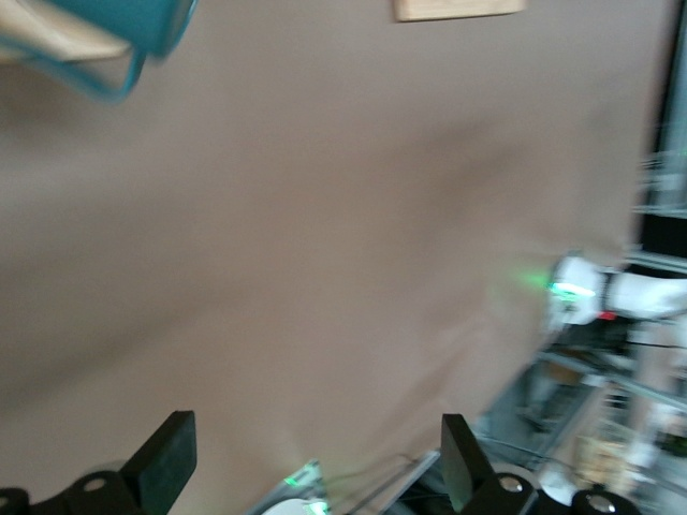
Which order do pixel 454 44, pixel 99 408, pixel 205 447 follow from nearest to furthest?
1. pixel 99 408
2. pixel 205 447
3. pixel 454 44

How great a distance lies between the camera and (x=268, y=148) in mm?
504

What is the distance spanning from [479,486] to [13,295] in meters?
0.42

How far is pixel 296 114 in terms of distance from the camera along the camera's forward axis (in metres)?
0.52

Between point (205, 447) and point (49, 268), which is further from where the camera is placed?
point (205, 447)

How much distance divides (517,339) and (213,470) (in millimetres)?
853

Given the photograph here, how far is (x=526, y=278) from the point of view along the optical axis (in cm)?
106.6

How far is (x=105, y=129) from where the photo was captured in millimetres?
387

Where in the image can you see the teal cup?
(135, 19)

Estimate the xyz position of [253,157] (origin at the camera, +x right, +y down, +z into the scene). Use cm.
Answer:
(-11.1, -12.5, 49.3)

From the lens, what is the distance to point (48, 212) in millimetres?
372

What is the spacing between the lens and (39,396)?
0.40m

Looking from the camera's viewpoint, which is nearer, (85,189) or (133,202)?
(85,189)

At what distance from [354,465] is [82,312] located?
54.8cm

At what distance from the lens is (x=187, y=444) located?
0.473 ft

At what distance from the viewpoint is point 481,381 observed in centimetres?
102.4

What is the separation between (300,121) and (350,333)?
332 mm

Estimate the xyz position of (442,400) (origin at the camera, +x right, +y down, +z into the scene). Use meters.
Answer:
(0.211, 0.306, 0.914)
